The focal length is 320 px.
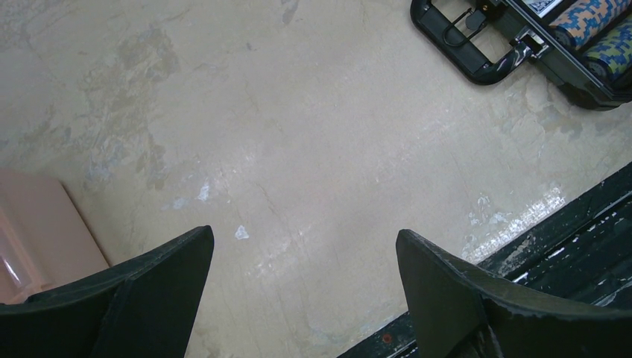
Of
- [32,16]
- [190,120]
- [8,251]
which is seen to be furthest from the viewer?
[32,16]

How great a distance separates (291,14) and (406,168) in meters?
0.241

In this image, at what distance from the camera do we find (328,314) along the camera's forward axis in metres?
0.369

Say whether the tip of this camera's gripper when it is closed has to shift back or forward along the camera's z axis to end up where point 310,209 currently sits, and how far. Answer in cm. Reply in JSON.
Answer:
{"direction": "forward", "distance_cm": 23.3}

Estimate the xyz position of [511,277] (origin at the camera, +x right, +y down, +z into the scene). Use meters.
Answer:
(0.207, 0.104, 0.345)

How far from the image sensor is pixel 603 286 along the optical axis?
327 mm

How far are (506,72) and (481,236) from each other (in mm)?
178

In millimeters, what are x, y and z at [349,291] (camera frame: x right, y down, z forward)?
(33, 127, 368)

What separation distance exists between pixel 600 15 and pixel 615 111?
104mm

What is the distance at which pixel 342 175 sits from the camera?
1.244ft

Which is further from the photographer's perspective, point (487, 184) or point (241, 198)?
point (241, 198)

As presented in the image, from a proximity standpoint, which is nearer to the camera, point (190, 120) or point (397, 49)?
point (397, 49)

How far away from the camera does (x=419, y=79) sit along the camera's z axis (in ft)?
1.232

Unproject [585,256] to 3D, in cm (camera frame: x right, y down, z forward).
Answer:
(27.9, 8.0, 33.4)

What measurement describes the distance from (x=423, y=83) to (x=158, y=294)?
0.357 m

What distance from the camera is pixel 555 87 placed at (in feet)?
1.162

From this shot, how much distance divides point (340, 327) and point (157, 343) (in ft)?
0.996

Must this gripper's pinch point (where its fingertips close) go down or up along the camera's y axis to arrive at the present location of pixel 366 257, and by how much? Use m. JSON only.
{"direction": "down", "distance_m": 0.064}

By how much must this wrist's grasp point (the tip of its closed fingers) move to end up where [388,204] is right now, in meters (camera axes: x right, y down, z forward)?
(0.086, 0.003, 0.221)

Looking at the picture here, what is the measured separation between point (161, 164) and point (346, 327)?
30.3 centimetres

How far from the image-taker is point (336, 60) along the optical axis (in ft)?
1.283

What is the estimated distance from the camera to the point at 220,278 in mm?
389

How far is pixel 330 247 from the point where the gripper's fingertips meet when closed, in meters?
0.233

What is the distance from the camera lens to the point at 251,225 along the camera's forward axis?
1.277 ft

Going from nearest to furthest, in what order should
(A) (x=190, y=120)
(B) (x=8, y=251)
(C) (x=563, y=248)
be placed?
(B) (x=8, y=251) < (C) (x=563, y=248) < (A) (x=190, y=120)

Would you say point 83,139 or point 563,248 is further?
point 83,139

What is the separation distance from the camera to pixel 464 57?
0.352 m
